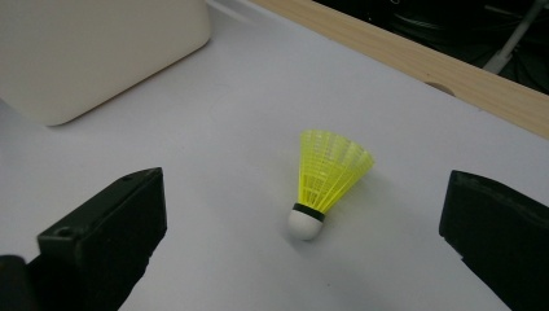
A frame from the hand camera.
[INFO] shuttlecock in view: yes
